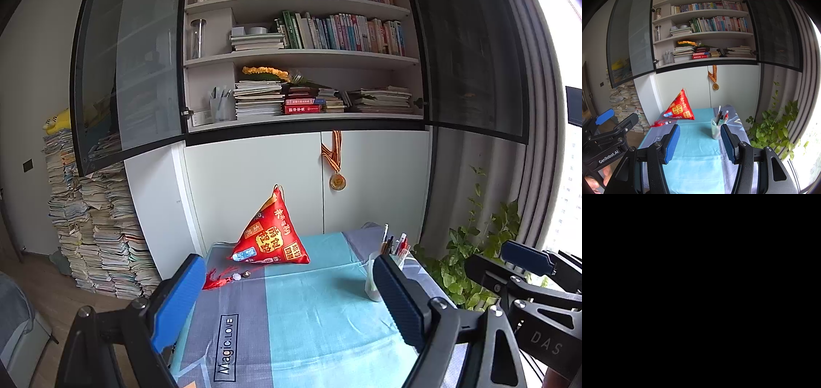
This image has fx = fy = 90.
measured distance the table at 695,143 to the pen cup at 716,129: 13 centimeters.
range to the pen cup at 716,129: 40 centimeters.
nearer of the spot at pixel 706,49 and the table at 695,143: The table at 695,143.
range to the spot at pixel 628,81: 47 centimeters.
